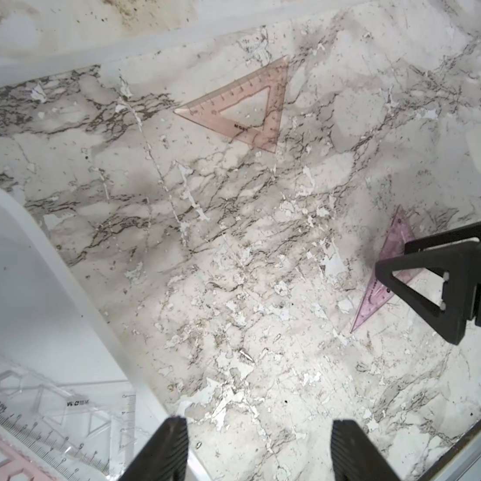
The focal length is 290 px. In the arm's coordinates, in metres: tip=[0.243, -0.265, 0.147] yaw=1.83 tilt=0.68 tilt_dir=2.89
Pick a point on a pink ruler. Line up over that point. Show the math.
Pink ruler: pixel (377, 295)
Spot straight below the gripper: (192, 359)
Gap right in the image: about 0.175 m
Gap up in the image: about 0.046 m
Image right, in the arm's axes = (cos(yaw), sin(yaw)) = (cos(1.83), sin(1.83)) = (-0.256, 0.967)
Image up, in the arm's axes = (-sin(yaw), cos(yaw)) = (-0.967, -0.256)
Move = gap right * image right + gap up * image up = 0.175 * (-0.256, 0.967) + 0.046 * (-0.967, -0.256) = (-0.089, 0.157) m
Target = tip + move = (0.243, -0.265) + (-0.089, 0.157) = (0.154, -0.108) m
Distance to move = sqrt((-0.089)^2 + 0.157^2) = 0.180 m
Lined up already (within 0.02 m)? 0.180 >= 0.02, so no
